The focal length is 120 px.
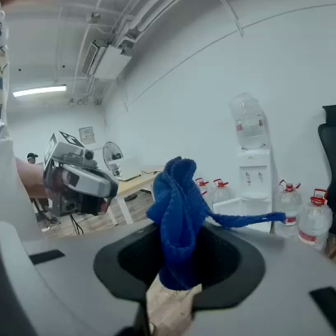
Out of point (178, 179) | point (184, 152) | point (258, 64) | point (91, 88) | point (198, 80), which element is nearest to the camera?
point (178, 179)

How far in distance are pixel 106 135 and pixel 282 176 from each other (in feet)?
15.565

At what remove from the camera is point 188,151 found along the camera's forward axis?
1704 mm

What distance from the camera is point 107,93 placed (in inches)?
133.52

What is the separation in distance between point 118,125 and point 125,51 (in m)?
1.888

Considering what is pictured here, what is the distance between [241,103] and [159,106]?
138.6 cm

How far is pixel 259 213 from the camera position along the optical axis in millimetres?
996

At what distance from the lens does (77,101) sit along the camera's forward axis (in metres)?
3.332

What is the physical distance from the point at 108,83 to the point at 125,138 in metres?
1.836

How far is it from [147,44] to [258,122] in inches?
95.84

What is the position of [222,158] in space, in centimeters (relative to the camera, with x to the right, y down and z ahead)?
(63.6, -10.5, 135.3)

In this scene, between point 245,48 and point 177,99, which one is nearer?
point 245,48

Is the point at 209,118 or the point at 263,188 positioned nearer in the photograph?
the point at 263,188

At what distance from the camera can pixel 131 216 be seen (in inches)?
84.67

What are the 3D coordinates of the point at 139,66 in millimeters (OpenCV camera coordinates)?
(-628, -2001, 2014)

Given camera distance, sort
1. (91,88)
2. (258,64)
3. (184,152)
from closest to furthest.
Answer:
(258,64) < (184,152) < (91,88)

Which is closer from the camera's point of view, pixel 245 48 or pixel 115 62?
pixel 245 48

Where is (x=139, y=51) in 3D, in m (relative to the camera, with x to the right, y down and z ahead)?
(-0.658, -2.330, 1.903)

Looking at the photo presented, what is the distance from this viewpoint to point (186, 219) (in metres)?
0.092

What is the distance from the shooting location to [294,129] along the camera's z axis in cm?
73.1

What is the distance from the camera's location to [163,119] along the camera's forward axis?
75.09 inches

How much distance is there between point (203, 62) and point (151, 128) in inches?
54.03

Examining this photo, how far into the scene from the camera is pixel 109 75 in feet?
7.571
